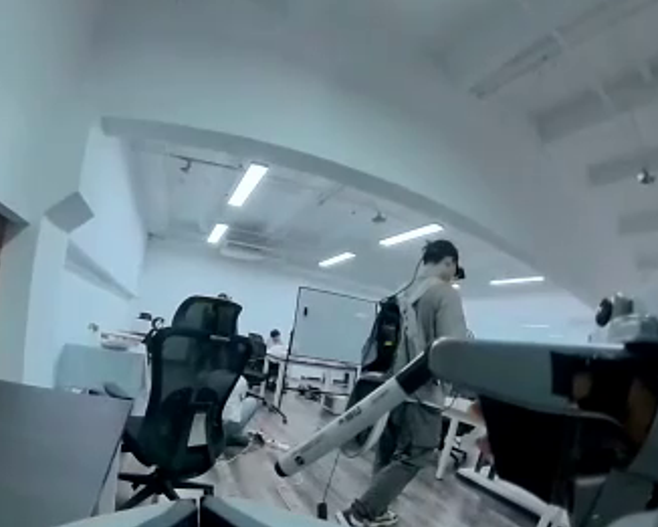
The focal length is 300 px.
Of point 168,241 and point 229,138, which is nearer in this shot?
point 229,138

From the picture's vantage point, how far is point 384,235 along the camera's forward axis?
5.348 meters

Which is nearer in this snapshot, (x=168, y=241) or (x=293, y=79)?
(x=293, y=79)

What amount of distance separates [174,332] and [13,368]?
2.880ft

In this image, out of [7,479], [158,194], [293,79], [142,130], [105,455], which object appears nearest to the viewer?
[7,479]

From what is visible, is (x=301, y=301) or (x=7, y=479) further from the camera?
(x=301, y=301)

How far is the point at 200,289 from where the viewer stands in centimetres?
443.4

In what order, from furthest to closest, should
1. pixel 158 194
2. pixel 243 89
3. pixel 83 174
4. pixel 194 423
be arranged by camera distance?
pixel 158 194
pixel 243 89
pixel 83 174
pixel 194 423

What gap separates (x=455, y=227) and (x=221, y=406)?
2.417 meters

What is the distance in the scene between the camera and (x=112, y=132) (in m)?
1.544

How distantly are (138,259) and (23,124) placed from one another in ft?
11.673

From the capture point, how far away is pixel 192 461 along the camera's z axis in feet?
3.431

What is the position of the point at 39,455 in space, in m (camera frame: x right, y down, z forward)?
(-0.461, 0.306, 0.278)

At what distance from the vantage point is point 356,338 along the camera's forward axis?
4.115 m

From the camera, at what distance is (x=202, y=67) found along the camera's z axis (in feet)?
5.676

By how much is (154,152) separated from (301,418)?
3825 millimetres

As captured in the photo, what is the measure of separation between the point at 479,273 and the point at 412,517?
4327mm

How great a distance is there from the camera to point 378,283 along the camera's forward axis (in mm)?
5639

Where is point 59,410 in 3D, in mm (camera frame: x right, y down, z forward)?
(-636, 339, 479)

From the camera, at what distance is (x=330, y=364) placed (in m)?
3.891

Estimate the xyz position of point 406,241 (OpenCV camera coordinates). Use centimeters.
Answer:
(130.8, -38.7, 559.8)

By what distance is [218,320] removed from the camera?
1.206m

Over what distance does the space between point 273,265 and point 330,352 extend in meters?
1.815
